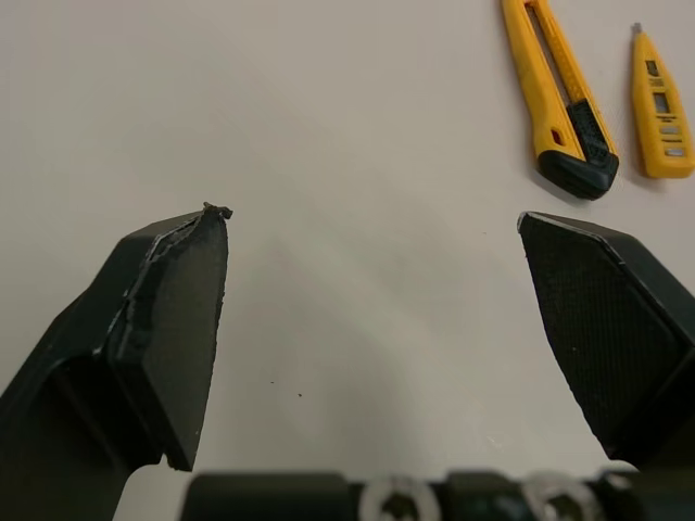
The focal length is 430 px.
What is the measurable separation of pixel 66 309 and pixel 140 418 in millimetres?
20

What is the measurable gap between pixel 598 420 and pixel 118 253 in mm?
81

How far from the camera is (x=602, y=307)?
0.068m

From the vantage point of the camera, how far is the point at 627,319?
0.204 ft

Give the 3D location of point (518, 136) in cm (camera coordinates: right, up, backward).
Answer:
(8.2, 6.0, -20.5)

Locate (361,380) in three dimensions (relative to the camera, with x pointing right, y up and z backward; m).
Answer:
(0.004, -0.037, -0.131)

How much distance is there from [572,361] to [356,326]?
74mm

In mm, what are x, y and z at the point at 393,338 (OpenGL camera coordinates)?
(15, -26, -139)

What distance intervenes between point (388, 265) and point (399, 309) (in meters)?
0.018

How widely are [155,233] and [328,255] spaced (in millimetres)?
87

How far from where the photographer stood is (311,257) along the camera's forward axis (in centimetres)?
15.2

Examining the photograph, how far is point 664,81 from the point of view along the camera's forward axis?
0.212 meters

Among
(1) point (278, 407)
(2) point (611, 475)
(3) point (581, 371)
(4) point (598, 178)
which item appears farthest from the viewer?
(4) point (598, 178)

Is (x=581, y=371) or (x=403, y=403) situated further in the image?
(x=403, y=403)

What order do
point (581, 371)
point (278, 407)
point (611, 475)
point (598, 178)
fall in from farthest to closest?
point (598, 178)
point (278, 407)
point (581, 371)
point (611, 475)

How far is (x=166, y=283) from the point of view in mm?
62

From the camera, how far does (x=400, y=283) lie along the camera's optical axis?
15.0 centimetres

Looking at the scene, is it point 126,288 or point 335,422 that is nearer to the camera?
point 126,288

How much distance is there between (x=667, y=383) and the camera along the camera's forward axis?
0.057 meters

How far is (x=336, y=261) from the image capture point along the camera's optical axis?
15.3 centimetres

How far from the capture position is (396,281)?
0.493 ft

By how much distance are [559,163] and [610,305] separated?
0.435 feet
